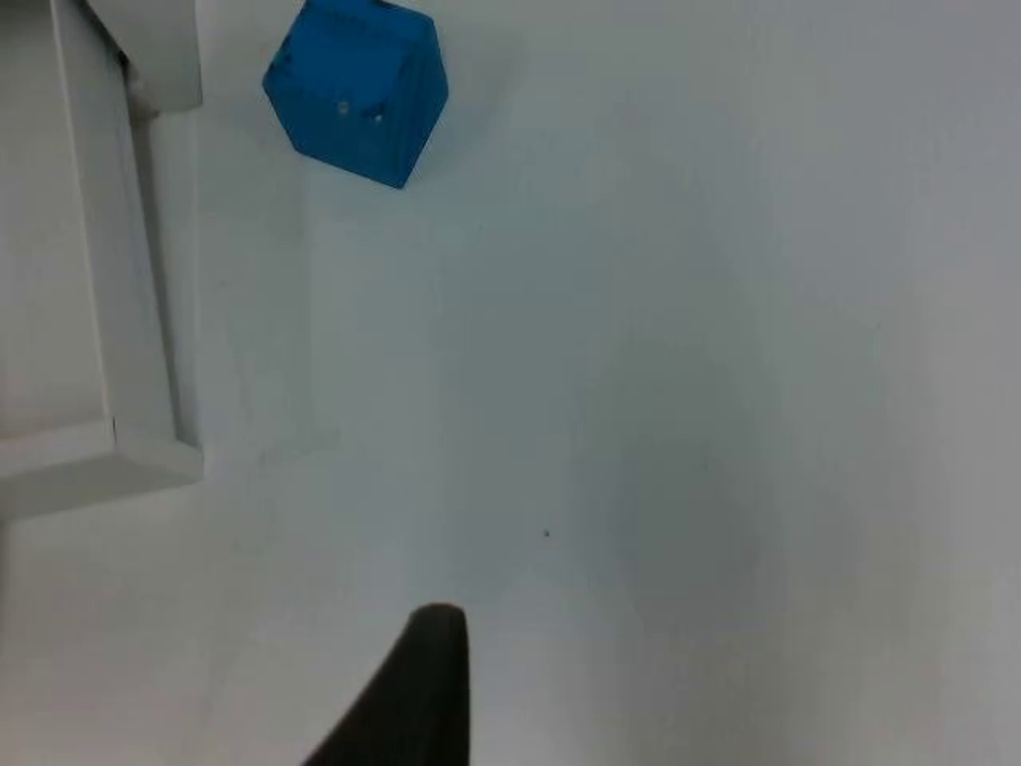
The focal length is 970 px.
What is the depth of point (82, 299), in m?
0.393
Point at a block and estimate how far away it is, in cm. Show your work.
Location: (354, 94)
Endpoints: (277, 50), (439, 114)
Span in pixels = sqrt((439 - 277)^2 + (114 - 50)^2) = 174 px
Real span ≈ 6.9 cm
Depth = focal length * real span / span in pixels = 970 * 6.9 / 174 = 38.5 cm
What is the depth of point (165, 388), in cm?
37.2
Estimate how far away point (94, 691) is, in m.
0.346
